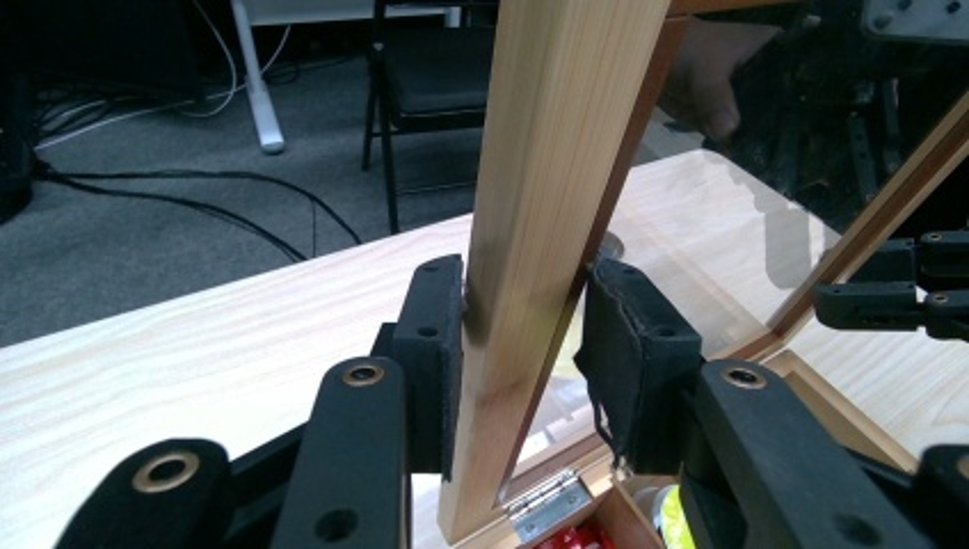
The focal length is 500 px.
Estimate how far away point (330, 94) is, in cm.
187.9
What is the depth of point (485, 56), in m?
1.235
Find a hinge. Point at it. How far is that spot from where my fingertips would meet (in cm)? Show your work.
Where the fingertips would meet: pixel (526, 307), depth ≈ 11.4 cm
Hinge: pixel (561, 497), depth ≈ 22.1 cm
Ahead = object depth - fingertip depth = 22.1 - 11.4 = 10.7 cm
Right of the fingertips ≈ 2.5 cm
Down from the fingertips ≈ 9.2 cm
Distance = sqrt(ahead^2 + right^2 + down^2) = sqrt(10.7^2 + 2.5^2 + 9.2^2) = 14.3 cm
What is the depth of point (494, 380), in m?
0.119
